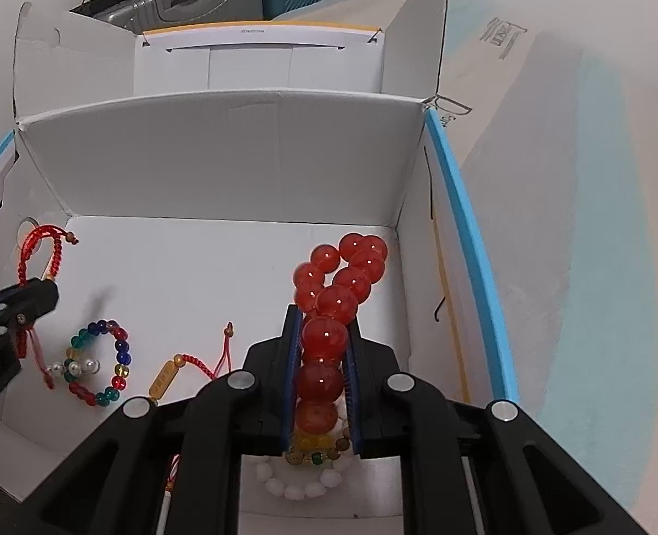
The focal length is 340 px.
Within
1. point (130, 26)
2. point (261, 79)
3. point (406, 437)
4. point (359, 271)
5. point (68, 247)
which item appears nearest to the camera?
point (406, 437)

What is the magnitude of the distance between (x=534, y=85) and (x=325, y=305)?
26.41 inches

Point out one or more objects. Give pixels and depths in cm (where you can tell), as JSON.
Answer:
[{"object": "gold charm", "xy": [164, 380], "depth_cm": 19.9}, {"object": "red bead bracelet", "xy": [343, 282]}, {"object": "multicoloured bead bracelet", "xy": [107, 362]}]

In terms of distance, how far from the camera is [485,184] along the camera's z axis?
0.32 meters

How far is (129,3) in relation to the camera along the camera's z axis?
1.407 feet

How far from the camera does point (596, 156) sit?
385 millimetres

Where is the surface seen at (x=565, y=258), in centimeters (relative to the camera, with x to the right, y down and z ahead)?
(22.8, -0.3, 27.0)

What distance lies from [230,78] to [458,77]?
0.38m

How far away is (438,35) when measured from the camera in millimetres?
168

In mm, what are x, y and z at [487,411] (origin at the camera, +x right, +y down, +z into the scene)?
(36, 34, 66)

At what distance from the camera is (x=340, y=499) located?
6.64 inches

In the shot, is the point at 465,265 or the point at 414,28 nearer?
the point at 465,265

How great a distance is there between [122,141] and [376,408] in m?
0.24

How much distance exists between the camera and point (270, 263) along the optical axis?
25.7 centimetres

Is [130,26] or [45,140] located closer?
[45,140]

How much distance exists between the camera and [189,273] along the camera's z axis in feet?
0.81

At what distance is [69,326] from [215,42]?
369 mm

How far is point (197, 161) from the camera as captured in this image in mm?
225
